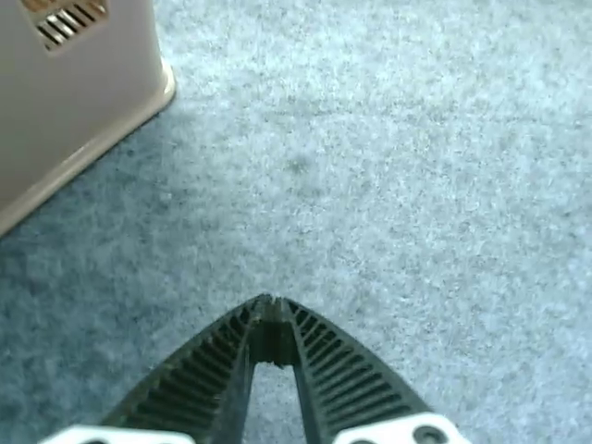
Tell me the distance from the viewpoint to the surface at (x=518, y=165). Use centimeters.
20.5 centimeters
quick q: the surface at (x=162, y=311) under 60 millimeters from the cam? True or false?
false
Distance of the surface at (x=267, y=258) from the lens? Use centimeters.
16.5 centimeters
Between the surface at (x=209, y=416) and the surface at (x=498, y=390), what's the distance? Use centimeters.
13.1 centimeters
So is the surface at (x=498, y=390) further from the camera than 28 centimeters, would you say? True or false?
false
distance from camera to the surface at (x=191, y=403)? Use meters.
0.084 meters
